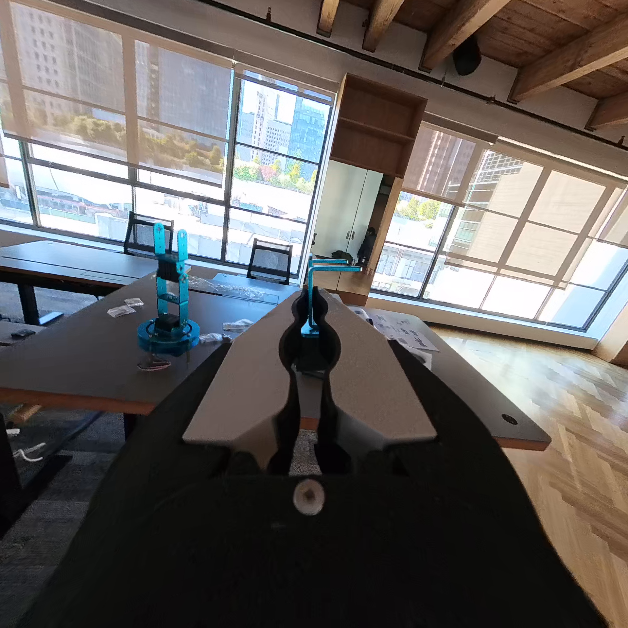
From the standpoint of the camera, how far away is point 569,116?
11.278ft

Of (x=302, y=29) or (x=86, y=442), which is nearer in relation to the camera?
(x=86, y=442)

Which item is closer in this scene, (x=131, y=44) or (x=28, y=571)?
(x=28, y=571)

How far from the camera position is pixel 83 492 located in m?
1.23

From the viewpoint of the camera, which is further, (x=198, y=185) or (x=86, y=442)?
(x=198, y=185)

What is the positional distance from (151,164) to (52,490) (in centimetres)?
369.4

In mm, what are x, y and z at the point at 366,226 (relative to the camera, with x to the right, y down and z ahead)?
(682, -1132, 3422)

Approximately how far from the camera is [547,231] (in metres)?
4.32

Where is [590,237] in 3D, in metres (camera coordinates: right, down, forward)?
(4.541, -1.261, 4.331)

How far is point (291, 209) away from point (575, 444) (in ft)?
13.46

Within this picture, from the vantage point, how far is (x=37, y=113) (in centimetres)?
311.8

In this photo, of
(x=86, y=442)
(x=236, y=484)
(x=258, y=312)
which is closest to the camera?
(x=236, y=484)

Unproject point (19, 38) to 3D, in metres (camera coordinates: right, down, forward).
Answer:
(-3.182, -2.977, 2.846)

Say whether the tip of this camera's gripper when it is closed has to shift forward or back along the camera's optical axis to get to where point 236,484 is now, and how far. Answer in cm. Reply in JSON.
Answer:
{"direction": "back", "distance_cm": 10.1}

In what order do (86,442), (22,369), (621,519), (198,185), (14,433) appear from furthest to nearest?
(198,185) → (621,519) → (86,442) → (14,433) → (22,369)

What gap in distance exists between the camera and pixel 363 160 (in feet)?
10.98

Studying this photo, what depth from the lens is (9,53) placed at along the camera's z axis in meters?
2.88

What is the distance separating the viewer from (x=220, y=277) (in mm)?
2443

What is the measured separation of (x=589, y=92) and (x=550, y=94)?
0.46 metres

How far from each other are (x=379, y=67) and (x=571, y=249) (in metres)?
4.28

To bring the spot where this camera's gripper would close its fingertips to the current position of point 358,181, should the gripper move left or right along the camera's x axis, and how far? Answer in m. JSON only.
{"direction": "right", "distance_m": 0.549}

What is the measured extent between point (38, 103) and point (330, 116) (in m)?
3.46

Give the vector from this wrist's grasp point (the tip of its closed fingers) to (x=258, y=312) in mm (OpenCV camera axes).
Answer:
(-197, 9, 795)

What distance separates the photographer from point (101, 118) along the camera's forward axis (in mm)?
3211

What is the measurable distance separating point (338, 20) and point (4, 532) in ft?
15.24

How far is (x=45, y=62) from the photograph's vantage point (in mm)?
2949

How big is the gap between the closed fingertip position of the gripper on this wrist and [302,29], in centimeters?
405.6
